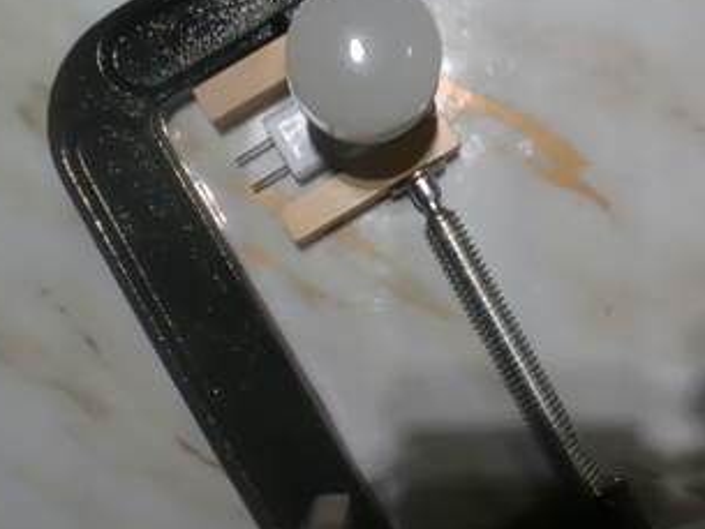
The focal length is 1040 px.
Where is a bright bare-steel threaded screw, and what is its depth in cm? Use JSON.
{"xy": [454, 248], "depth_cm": 42.0}
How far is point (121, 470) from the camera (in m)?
0.43
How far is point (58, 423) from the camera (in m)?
0.43
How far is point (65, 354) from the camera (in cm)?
42.7
